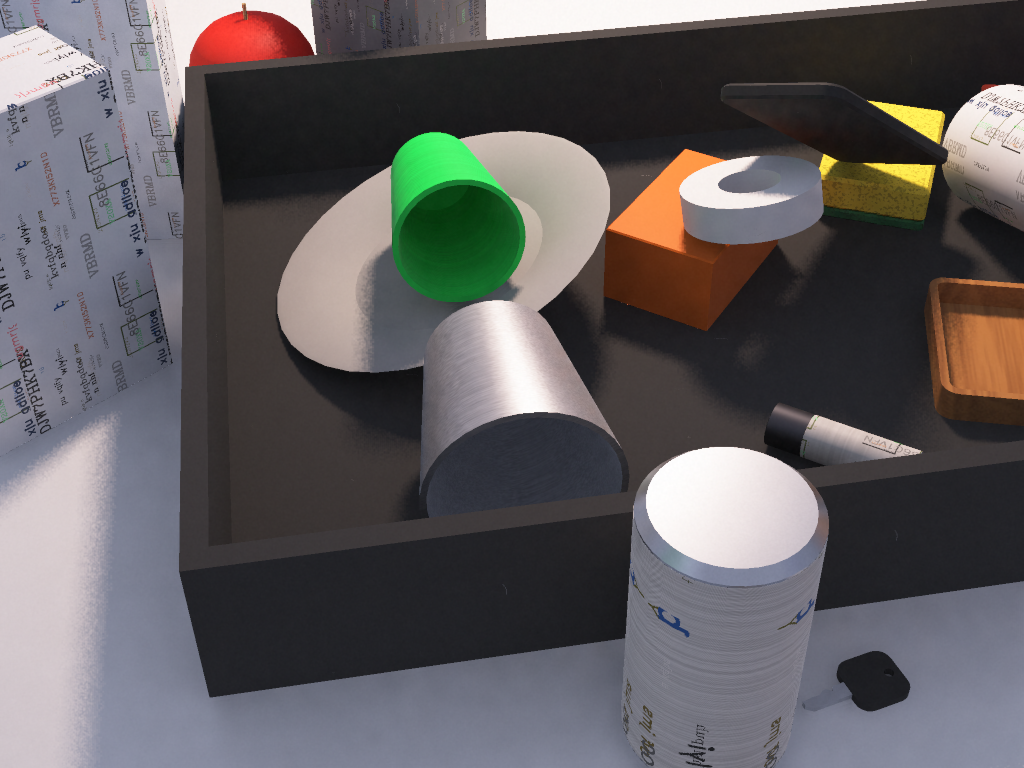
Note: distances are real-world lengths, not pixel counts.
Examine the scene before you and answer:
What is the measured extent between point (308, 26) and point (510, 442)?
48.9 cm

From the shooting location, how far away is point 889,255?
795 mm

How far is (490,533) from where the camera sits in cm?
53.8

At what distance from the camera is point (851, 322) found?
29.49 inches

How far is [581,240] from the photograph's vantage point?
2.338 feet

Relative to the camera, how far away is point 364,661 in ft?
1.88

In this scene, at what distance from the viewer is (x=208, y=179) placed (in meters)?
0.75

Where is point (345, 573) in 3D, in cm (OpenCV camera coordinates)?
(-6.3, 7.2, 53.8)

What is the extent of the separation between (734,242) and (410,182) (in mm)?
164

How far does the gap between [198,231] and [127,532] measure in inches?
6.00

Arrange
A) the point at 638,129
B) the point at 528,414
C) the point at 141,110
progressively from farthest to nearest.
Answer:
the point at 638,129, the point at 141,110, the point at 528,414

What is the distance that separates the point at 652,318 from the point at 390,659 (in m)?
0.26

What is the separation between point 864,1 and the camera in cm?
104.9

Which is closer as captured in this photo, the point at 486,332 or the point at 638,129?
the point at 486,332

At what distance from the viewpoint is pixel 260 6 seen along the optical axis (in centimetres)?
105.5

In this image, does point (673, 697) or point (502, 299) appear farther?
point (502, 299)

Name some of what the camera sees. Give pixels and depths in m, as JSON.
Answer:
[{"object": "cup", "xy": [451, 221], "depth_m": 0.776}]

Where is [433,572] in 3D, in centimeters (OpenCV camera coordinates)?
(-3.0, 7.3, 54.6)
